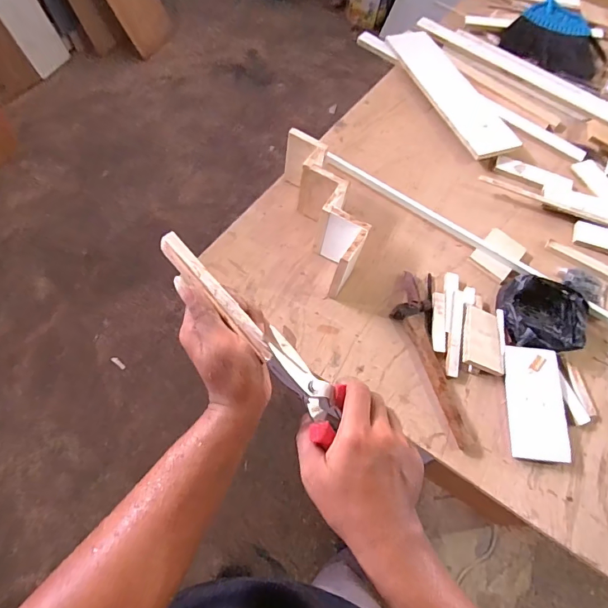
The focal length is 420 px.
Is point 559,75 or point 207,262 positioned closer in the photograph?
point 207,262

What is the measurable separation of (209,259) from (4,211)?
3.995 ft

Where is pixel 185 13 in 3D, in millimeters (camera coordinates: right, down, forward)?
(-611, -1505, 2193)

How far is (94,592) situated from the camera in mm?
322

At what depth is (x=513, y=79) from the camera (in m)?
1.230

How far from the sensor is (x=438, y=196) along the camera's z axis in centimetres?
103.7

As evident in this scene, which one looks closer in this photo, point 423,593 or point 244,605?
point 423,593

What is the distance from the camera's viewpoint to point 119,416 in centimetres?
142.7

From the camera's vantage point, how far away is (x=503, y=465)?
2.516 feet

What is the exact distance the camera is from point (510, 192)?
3.359 feet

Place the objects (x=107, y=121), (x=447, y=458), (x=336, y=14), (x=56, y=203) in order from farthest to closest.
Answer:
1. (x=336, y=14)
2. (x=107, y=121)
3. (x=56, y=203)
4. (x=447, y=458)

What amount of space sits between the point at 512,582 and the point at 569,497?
784 millimetres

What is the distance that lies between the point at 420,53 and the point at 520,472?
1147mm

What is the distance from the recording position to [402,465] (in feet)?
1.191

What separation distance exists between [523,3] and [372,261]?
115.9cm

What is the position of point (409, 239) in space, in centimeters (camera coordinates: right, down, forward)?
(24.6, -15.1, 97.6)

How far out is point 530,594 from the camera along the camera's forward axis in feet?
4.247

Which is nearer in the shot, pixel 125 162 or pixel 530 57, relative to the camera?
pixel 530 57

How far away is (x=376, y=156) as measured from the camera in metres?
1.086

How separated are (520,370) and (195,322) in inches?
27.95

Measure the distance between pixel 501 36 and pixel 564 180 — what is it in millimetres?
558

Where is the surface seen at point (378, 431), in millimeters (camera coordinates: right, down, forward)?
(65, 110, 366)

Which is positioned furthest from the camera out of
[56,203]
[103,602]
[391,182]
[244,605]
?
[56,203]
